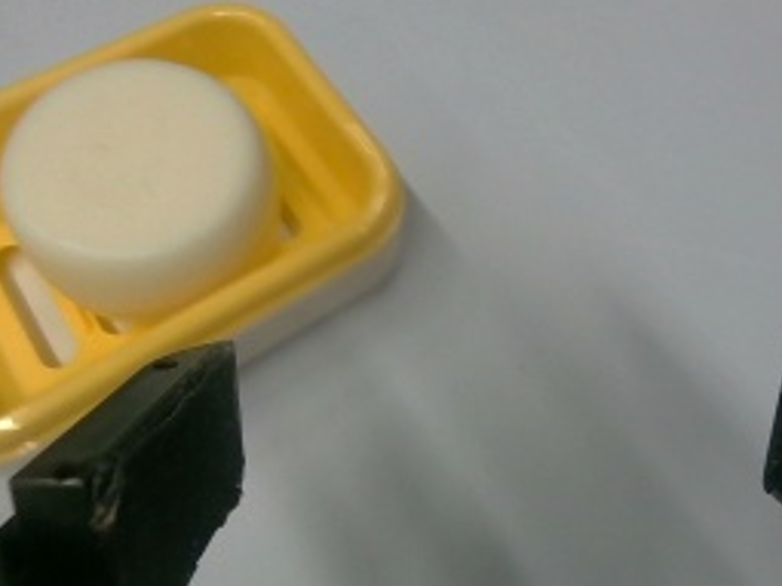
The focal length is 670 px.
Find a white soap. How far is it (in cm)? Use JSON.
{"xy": [139, 185], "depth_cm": 15.8}
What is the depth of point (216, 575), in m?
0.171
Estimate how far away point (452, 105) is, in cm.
23.4
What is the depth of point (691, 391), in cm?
20.0
